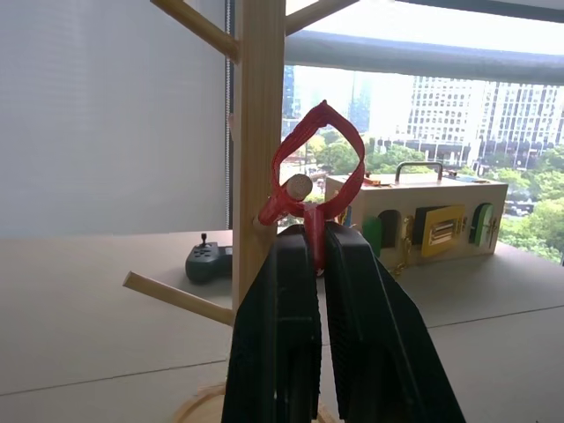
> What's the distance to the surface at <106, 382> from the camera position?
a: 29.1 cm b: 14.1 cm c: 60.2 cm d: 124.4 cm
a
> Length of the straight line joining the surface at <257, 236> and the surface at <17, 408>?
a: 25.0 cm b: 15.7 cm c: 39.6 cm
a
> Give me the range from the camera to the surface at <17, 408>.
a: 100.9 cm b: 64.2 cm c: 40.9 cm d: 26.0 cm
d
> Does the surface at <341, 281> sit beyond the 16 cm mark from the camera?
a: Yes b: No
b
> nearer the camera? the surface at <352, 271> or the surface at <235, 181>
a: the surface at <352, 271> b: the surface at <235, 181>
a
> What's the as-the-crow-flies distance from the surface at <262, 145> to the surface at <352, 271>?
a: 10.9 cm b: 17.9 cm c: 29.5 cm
a
